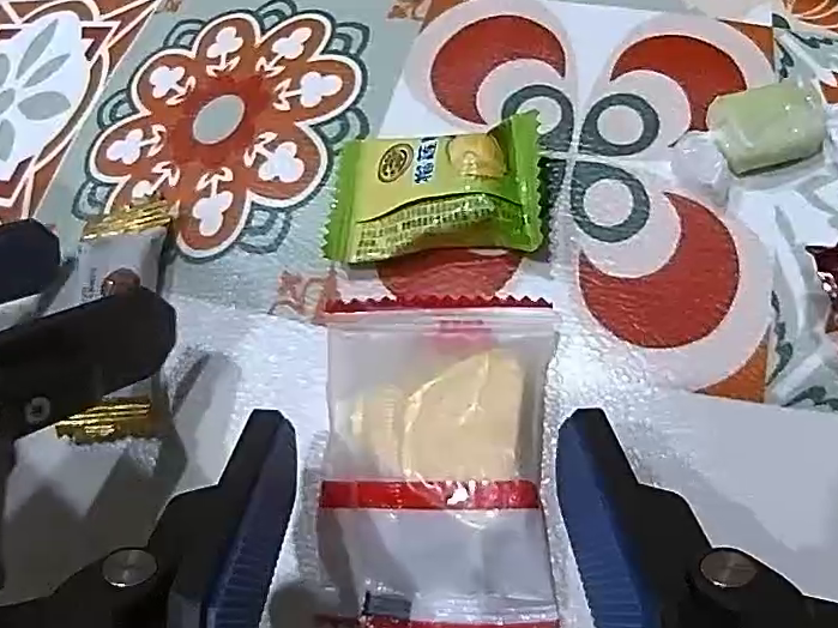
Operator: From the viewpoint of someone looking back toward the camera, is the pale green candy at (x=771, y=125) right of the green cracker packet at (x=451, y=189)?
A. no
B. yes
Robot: A
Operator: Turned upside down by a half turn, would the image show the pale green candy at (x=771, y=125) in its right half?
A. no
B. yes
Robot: A
